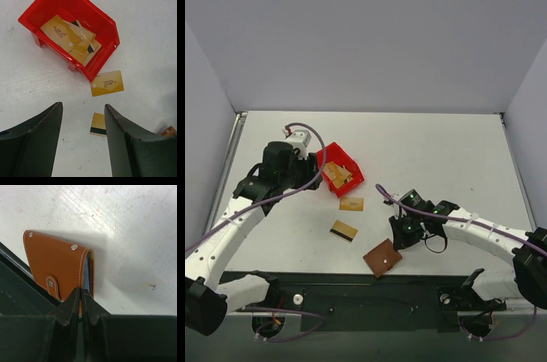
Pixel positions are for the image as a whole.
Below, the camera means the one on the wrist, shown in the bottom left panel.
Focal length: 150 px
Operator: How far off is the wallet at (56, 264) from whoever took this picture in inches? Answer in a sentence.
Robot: I'd say 6.2 in.
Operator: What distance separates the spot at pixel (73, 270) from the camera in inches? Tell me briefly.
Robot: About 5.7 in.
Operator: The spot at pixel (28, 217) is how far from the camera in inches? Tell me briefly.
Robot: Around 7.1 in.
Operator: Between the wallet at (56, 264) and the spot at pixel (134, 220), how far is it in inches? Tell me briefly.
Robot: About 3.6 in apart.
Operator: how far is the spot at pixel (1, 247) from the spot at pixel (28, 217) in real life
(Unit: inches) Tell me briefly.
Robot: Roughly 3.2 in in a straight line.
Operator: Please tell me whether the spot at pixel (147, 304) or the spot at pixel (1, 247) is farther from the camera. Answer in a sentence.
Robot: The spot at pixel (1, 247) is further.
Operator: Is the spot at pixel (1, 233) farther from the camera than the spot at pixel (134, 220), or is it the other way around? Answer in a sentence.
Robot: The spot at pixel (1, 233), it's more distant.
